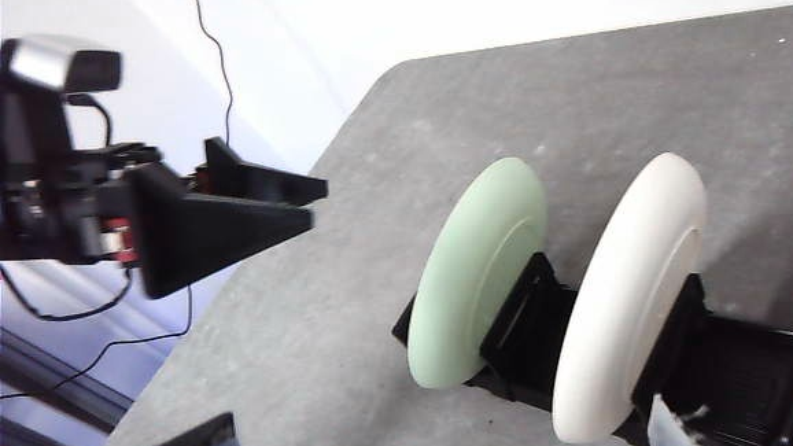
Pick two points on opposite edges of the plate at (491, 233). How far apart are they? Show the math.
True size ≈ 18.7 cm
Edge pixels: (420, 385), (527, 164)
Size in pixels = √((527 - 420)² + (385 - 164)²) = 246 px
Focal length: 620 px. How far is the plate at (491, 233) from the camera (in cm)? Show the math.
Depth = focal length · true size / size in pixels = 620 · 18.7 / 246 = 47.1 cm
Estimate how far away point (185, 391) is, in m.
0.808
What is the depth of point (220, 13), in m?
1.192
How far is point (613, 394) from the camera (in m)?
0.370
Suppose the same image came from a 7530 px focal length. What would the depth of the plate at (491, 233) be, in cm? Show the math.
Depth = focal length · true size / size in pixels = 7530 · 18.7 / 246 = 572.4 cm
